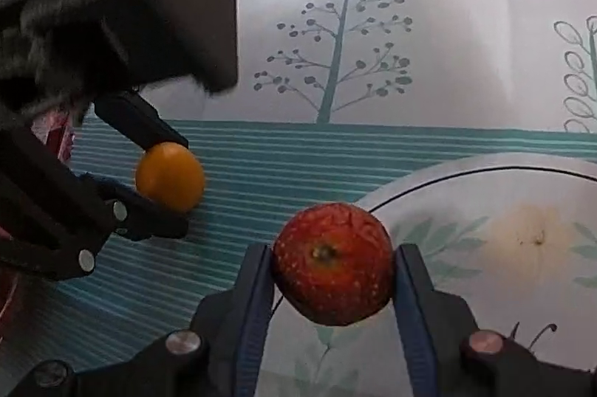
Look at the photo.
Check whether the width of the wrinkled red apple at pixel (332, 264) is under 1.4 centimeters. Reply YES or NO. -> NO
Along the viewing direction, how far away is the wrinkled red apple at pixel (332, 264) (cm)? Tell me briefly. -> From the lens, the wrinkled red apple at pixel (332, 264) is about 10.6 centimeters away.
